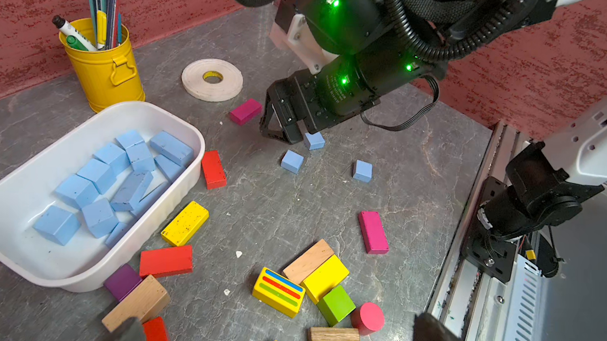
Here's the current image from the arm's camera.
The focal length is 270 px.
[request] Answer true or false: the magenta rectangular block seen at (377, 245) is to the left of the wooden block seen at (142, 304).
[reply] false
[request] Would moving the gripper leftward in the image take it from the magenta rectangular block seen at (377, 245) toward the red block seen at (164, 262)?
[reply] yes
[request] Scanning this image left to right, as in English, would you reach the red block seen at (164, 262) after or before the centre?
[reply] before
